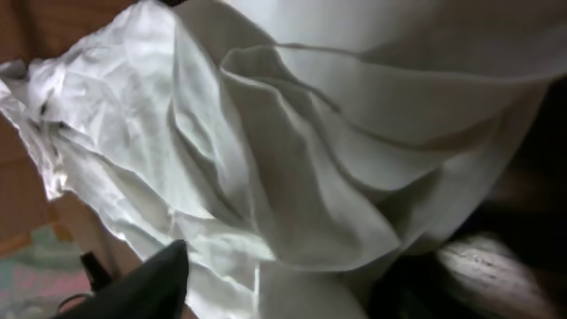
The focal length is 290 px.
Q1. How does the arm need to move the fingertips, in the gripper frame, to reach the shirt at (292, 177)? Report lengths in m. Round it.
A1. About 0.00 metres right, 0.03 metres up and 0.00 metres forward.

